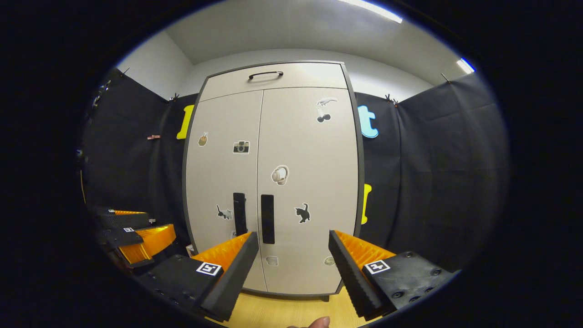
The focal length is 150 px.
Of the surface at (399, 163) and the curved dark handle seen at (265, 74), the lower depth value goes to the curved dark handle seen at (265, 74).
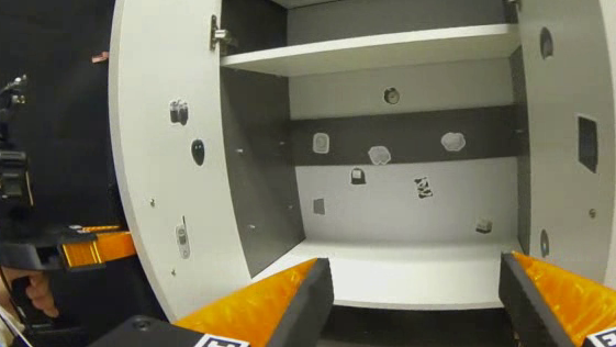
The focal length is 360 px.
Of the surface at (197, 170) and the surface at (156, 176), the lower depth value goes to the surface at (156, 176).
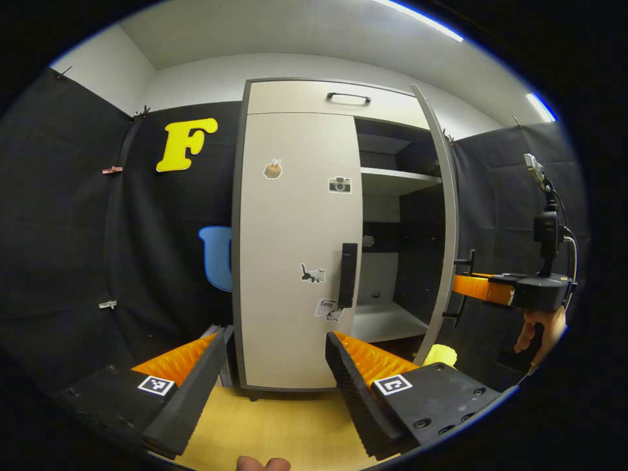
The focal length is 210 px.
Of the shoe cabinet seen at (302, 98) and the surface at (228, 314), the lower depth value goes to the shoe cabinet seen at (302, 98).
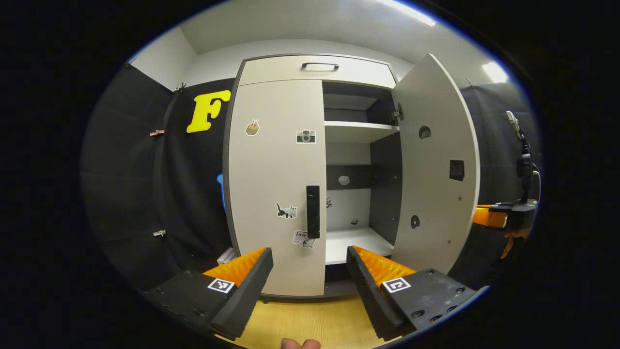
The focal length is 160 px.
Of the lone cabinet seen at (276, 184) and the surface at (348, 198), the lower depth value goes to the lone cabinet seen at (276, 184).
